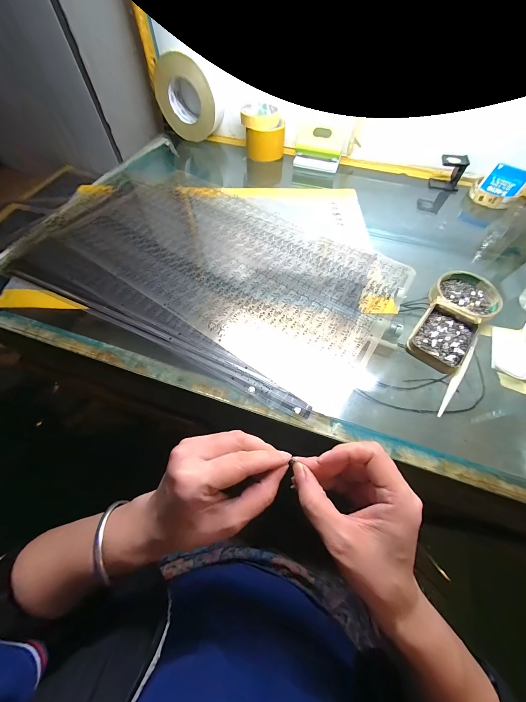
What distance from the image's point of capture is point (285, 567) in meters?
0.337

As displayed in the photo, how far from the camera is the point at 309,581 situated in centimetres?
33.2

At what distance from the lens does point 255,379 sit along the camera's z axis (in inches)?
11.24

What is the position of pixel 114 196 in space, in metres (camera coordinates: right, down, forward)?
(-0.284, -0.297, 0.463)

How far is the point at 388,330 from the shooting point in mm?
463

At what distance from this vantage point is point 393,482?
16.8 cm

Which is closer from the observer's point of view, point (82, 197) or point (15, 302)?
point (15, 302)

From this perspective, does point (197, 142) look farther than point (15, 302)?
Yes

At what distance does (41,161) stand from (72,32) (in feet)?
2.064

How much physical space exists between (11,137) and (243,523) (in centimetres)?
150.3

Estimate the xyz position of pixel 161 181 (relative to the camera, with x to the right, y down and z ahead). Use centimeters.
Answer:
(-21.2, -35.3, 50.3)

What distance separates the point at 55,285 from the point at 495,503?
1.175 metres

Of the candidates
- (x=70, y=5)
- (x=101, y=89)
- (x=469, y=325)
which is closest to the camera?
(x=469, y=325)

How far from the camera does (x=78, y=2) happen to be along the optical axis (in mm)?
559

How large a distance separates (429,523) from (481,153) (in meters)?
1.136

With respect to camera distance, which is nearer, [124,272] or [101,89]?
[124,272]

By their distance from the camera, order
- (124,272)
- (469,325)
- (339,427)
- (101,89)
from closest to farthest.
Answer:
1. (339,427)
2. (469,325)
3. (124,272)
4. (101,89)

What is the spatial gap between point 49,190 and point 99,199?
583mm

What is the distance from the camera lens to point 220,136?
61.4cm

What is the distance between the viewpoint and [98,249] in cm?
38.5

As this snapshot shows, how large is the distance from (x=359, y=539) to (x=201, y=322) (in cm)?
27.2

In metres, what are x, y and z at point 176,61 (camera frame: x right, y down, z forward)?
(-0.182, -0.607, 0.507)

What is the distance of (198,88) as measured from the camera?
1.690ft
